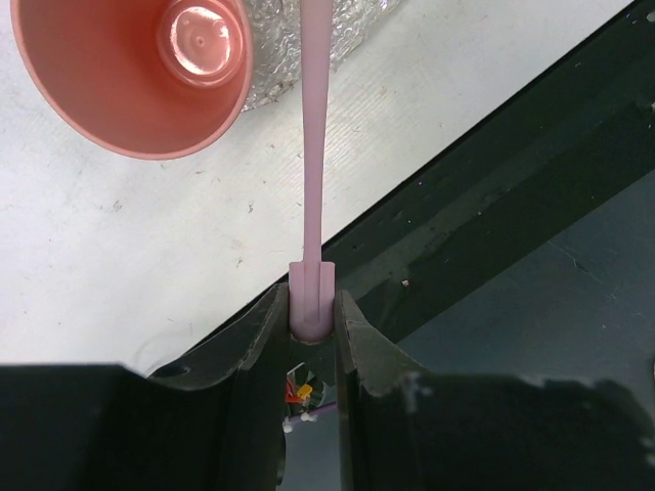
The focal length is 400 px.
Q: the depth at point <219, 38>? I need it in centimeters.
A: 26.4 cm
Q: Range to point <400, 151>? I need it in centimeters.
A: 31.9 cm
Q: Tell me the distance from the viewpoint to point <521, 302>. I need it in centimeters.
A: 40.4 cm
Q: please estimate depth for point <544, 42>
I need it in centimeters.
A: 28.9 cm
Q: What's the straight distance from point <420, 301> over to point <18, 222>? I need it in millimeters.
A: 351 mm
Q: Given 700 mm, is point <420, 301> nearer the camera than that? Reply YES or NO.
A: YES
